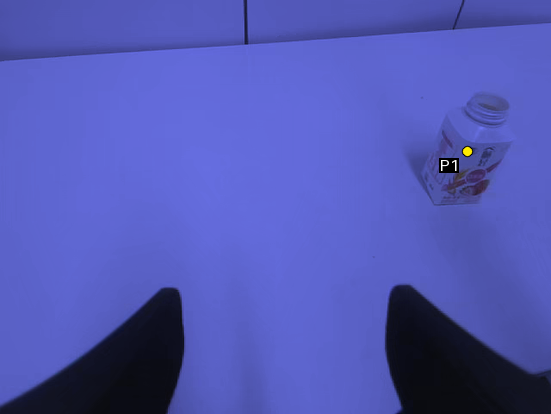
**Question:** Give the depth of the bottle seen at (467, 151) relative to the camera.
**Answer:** 40.8 centimetres

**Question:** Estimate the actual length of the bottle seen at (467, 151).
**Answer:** 12.7 centimetres

